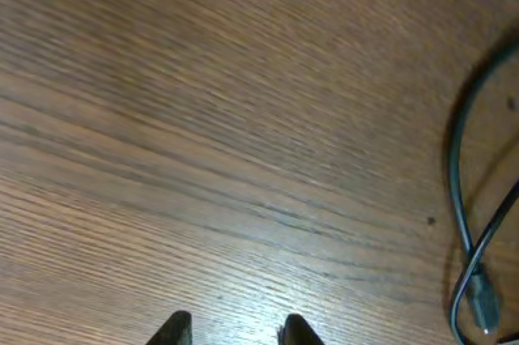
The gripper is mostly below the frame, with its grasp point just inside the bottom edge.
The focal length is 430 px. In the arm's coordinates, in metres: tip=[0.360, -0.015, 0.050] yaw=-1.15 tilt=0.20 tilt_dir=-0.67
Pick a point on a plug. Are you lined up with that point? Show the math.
Plug: pixel (483, 297)
Spot straight below the gripper: (213, 219)
Error right in the picture: about 0.121 m
Error up in the picture: about -0.048 m
Picture right, in the arm's axes = (cos(yaw), sin(yaw)) = (cos(-1.15), sin(-1.15)) = (0.408, -0.913)
Picture up, in the arm's axes = (-sin(yaw), cos(yaw)) = (0.913, 0.408)
Move = error right * picture right + error up * picture up = 0.121 * (0.408, -0.913) + (-0.048) * (0.913, 0.408) = (0.006, -0.130) m
Target = tip + move = (0.360, -0.015) + (0.006, -0.130) = (0.366, -0.145) m
Length of the move = sqrt(0.006^2 + (-0.130)^2) = 0.130 m
Lined up (within 0.02 m)? 0.130 >= 0.02, so no
